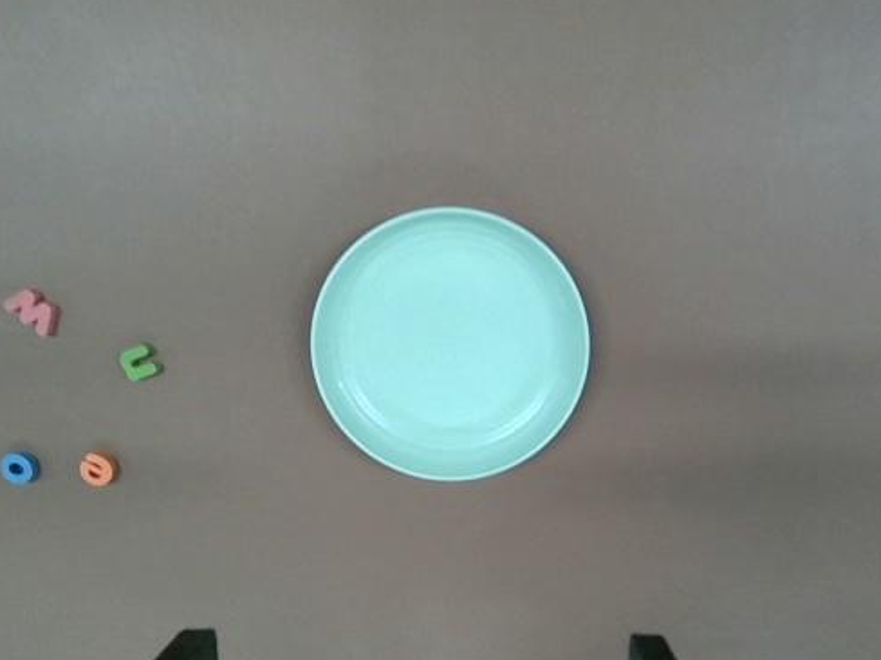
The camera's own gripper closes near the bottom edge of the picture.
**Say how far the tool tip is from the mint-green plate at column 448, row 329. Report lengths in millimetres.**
369

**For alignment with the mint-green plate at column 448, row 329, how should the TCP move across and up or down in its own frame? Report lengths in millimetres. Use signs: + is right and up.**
-6, 68

